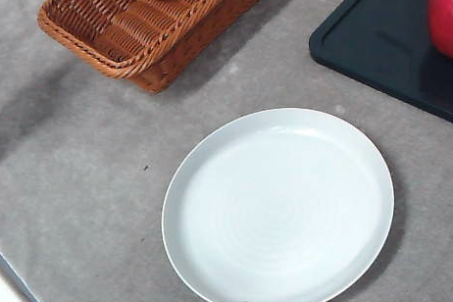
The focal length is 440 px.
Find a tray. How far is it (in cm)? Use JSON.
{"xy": [380, 47], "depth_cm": 40.8}
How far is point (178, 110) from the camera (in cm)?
44.9
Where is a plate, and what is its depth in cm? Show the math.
Pixel: (279, 211)
Opposite edges: (168, 188), (387, 233)
Apparent span = √((387 − 168)² + (233 − 188)²) = 224 px
Real span ≈ 18.3 cm
Depth = focal length × real span ÷ apparent span = 440 × 18.3 ÷ 224 = 35.9 cm
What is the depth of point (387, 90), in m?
0.38
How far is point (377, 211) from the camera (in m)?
0.33
